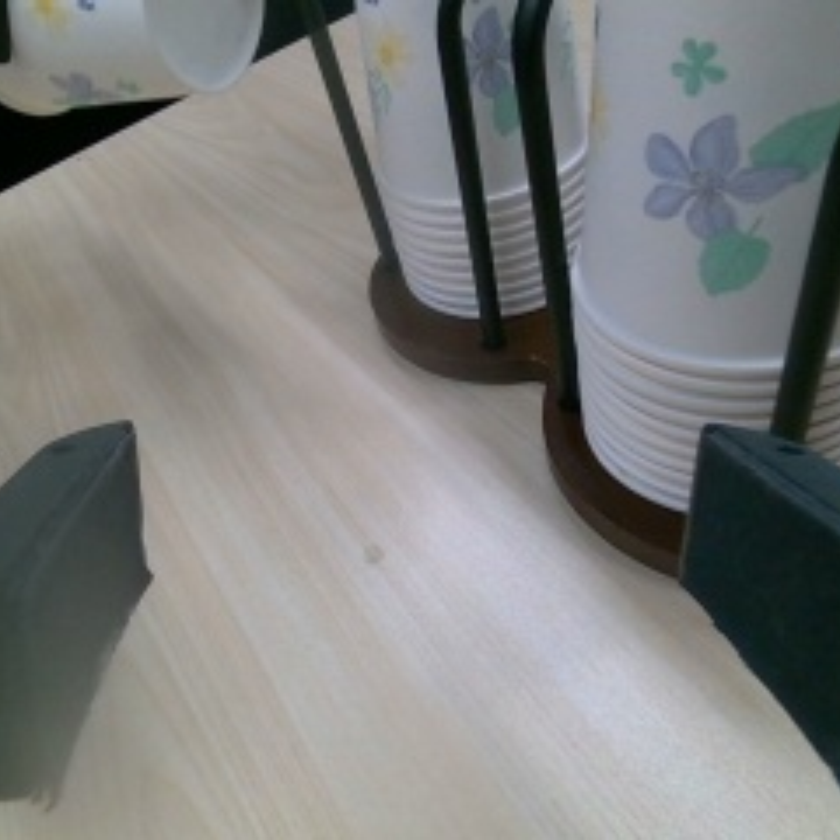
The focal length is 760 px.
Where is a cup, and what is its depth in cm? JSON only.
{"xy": [103, 50], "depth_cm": 21.3}
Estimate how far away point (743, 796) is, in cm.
15.3
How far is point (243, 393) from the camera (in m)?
0.28
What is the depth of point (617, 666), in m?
0.18
